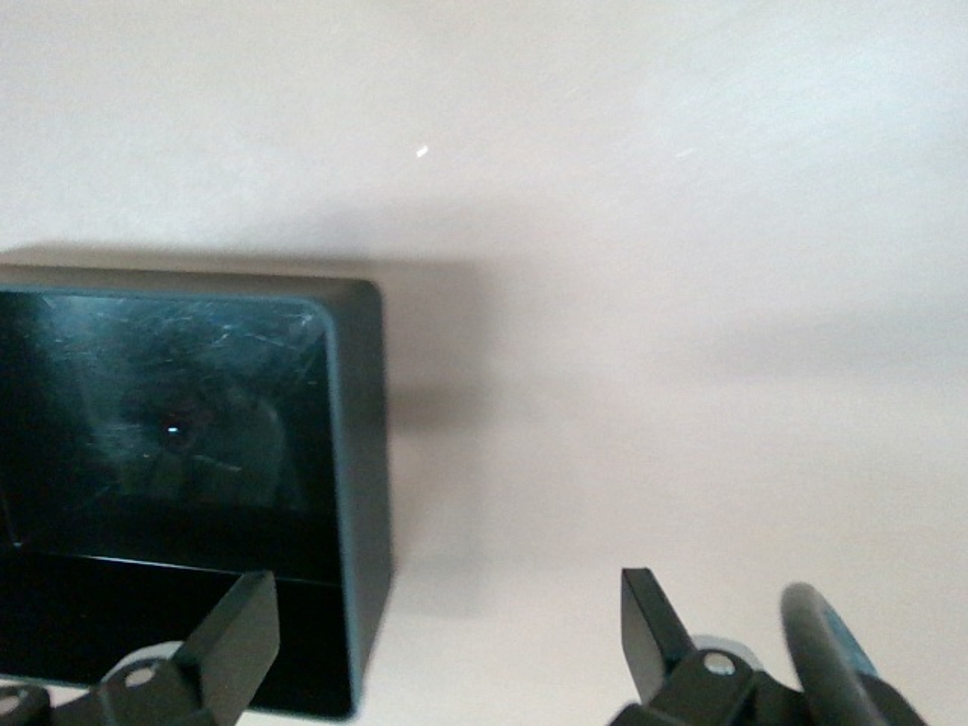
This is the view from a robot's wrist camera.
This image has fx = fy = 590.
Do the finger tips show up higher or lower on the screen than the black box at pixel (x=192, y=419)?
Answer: lower
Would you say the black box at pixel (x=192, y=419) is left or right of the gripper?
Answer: left
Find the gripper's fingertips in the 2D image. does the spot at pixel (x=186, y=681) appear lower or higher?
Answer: lower
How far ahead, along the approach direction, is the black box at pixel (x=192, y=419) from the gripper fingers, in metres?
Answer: 0.213
